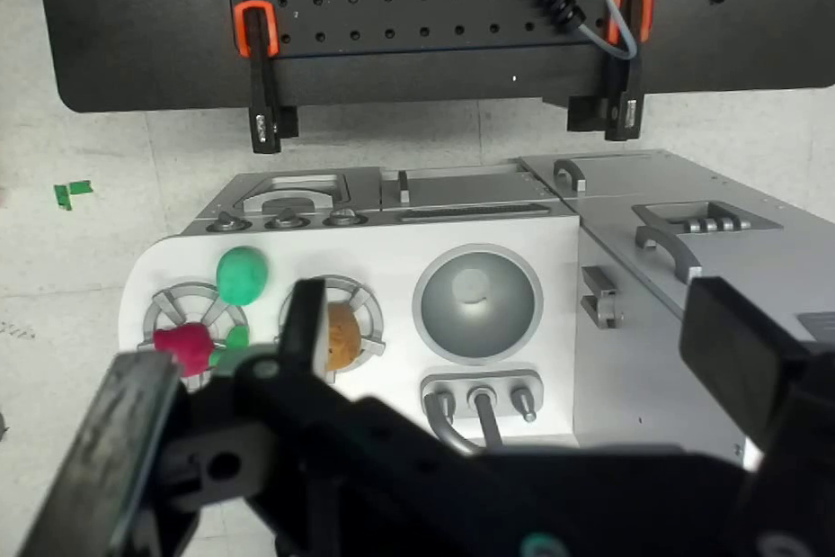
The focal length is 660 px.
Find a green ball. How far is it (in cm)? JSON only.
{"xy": [243, 267], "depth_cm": 76.4}
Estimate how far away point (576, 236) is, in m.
0.799
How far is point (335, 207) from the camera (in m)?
0.887
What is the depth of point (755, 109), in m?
1.208
